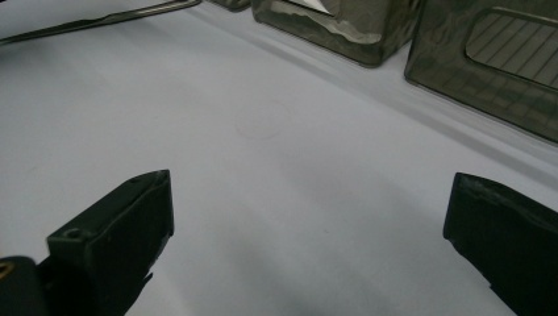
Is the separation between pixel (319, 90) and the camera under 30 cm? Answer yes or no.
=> Yes
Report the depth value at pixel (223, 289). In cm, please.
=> Roughly 13.4 cm
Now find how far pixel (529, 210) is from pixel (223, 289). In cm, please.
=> Roughly 11.9 cm
